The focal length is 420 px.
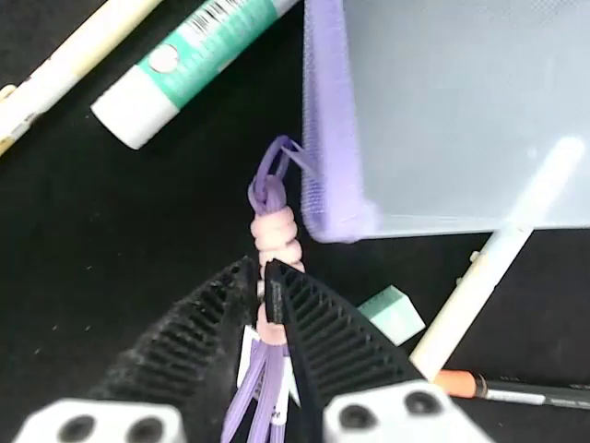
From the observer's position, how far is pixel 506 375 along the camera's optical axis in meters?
0.194

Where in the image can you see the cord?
(274, 222)

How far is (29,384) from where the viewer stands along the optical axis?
163 millimetres

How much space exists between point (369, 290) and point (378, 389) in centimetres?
9.9

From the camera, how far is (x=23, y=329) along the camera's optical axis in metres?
0.161

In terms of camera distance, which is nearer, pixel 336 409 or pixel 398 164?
pixel 336 409

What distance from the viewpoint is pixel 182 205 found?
0.164 meters

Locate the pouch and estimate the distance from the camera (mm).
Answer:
(442, 111), 175 mm

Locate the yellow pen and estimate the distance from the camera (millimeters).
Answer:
(64, 60), 142 millimeters

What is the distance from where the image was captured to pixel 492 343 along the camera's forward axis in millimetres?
191

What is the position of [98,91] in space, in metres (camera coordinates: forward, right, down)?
(0.154, -0.071, -0.046)

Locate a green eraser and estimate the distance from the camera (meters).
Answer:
[392,315], 0.170 meters

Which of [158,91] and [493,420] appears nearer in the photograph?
[158,91]

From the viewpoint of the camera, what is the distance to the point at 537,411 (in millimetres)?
200

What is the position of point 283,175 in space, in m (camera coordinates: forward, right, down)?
(0.166, -0.003, -0.017)

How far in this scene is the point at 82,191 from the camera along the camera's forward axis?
0.158 m

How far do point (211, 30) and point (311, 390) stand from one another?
0.116 metres

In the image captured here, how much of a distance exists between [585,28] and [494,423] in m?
0.182

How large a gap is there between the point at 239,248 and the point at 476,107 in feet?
0.379

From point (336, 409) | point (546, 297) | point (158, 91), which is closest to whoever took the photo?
point (336, 409)

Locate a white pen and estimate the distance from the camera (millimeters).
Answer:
[498,259], 176 millimeters

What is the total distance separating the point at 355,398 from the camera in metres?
0.078

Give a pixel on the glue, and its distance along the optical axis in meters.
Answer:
(198, 55), 0.140 meters
